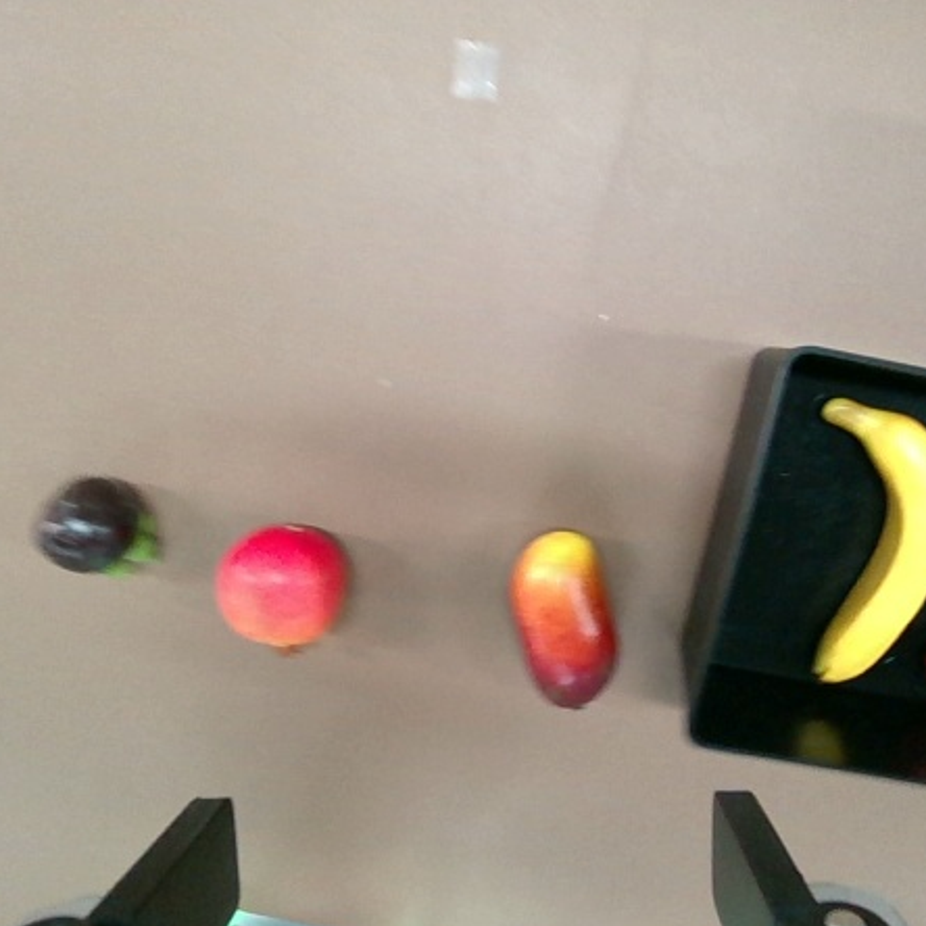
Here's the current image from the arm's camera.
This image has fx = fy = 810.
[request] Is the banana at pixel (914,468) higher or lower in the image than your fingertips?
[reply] Higher.
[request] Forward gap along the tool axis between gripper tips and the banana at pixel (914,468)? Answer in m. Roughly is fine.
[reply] Approximately 0.33 meters.
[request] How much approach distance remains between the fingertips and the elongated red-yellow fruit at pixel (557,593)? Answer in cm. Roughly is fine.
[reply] Approximately 35 centimeters.
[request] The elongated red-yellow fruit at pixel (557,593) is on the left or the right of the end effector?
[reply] Right.
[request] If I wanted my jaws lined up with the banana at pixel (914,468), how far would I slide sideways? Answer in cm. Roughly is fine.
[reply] Right 24 centimeters.
